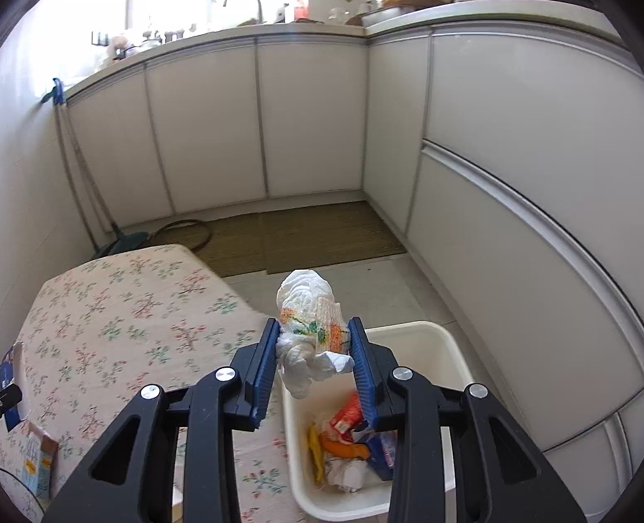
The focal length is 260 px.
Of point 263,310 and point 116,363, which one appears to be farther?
point 263,310

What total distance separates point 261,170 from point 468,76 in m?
0.78

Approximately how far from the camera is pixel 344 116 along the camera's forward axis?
2.805ft

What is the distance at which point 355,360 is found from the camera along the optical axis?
0.317ft

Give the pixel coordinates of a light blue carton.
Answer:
(40, 465)

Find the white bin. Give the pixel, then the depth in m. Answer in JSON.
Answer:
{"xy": [452, 346], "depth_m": 0.292}

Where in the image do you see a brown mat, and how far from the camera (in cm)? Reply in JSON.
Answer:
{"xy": [301, 239], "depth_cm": 92.6}

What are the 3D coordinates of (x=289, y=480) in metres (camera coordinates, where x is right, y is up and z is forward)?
(-0.030, -0.212, 0.178)

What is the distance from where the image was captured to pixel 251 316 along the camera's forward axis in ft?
1.13

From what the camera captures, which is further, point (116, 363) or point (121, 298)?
point (121, 298)

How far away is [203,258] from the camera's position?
842 mm

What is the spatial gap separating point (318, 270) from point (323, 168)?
0.44 meters

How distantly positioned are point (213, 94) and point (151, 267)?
2.146 feet

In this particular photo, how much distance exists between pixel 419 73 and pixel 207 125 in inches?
27.76

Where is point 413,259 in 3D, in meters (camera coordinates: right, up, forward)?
(0.314, 0.008, 0.837)

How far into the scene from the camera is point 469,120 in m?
0.41

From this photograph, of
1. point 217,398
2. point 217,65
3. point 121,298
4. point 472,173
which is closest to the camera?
point 217,398

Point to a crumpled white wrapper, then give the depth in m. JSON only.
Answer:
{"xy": [308, 317], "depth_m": 0.109}

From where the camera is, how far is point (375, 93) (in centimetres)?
75.4

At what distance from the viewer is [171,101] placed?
2.111ft

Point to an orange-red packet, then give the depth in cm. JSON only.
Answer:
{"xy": [347, 411], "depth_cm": 38.3}

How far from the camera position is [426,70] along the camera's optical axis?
0.47m
